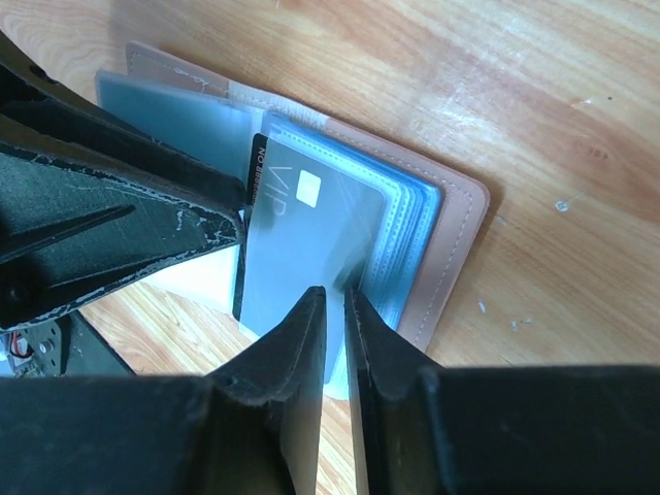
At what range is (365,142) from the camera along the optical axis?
14.3cm

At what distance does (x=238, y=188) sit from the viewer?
0.545ft

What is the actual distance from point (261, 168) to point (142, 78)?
78 mm

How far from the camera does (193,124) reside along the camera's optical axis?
16.9 cm

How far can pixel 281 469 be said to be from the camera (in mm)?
61

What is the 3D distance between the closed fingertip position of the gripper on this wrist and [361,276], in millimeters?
15

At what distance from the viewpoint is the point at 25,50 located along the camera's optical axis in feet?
0.811

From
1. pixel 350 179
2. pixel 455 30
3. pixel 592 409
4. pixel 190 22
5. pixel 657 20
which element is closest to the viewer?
pixel 592 409

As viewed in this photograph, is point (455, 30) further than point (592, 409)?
Yes

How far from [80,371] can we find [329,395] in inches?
10.43

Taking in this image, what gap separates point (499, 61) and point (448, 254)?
2.21 inches

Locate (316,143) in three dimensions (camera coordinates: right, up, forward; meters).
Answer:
(-0.004, 0.033, 0.142)

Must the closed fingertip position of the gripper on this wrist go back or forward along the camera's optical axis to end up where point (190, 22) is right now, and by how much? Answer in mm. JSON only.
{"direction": "forward", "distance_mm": 21}

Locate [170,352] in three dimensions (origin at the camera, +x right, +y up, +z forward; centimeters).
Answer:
(-9.5, -6.3, 26.7)

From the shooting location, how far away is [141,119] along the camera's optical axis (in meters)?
0.178

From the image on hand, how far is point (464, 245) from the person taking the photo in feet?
0.438

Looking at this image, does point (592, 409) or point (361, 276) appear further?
point (361, 276)

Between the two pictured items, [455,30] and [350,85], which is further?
[350,85]

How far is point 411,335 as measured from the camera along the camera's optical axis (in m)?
0.155

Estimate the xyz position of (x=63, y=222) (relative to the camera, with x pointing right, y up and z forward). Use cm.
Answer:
(-8.3, 0.8, 13.8)

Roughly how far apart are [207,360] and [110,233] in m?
0.121

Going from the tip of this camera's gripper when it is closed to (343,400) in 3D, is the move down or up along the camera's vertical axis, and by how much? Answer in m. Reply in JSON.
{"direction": "down", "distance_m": 0.049}

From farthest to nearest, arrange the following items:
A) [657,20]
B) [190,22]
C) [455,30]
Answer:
[190,22]
[455,30]
[657,20]

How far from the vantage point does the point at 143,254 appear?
0.492ft

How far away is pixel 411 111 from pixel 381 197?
2.7 cm

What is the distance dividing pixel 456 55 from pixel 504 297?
7.2 cm

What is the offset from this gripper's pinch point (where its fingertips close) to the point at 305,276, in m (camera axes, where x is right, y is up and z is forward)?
(-0.006, 0.006, 0.013)
